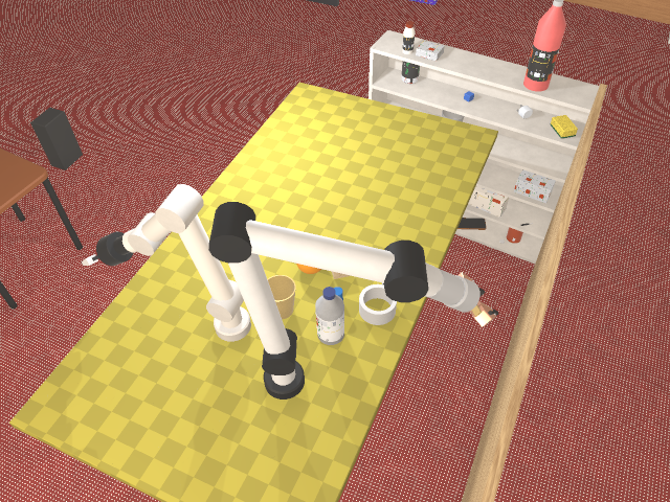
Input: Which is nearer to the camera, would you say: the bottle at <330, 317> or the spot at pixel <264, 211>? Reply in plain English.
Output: Comparing the bottle at <330, 317> with the spot at pixel <264, 211>, the nearer to the camera is the bottle at <330, 317>.
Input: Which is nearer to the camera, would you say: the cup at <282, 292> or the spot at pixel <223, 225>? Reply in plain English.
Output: Comparing the cup at <282, 292> with the spot at pixel <223, 225>, the nearer to the camera is the spot at pixel <223, 225>.
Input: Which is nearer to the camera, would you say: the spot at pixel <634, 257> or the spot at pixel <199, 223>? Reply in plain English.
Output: Comparing the spot at pixel <634, 257> with the spot at pixel <199, 223>, the nearer to the camera is the spot at pixel <199, 223>.
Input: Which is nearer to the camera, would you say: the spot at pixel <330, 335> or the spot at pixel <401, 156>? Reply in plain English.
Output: Comparing the spot at pixel <330, 335> with the spot at pixel <401, 156>, the nearer to the camera is the spot at pixel <330, 335>.
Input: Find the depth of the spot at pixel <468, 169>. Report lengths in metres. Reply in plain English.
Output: The spot at pixel <468, 169> lies at roughly 1.95 metres from the camera.
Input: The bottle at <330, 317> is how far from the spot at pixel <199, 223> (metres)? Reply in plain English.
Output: distance from the spot at pixel <199, 223> to the bottle at <330, 317> is roughly 0.38 metres
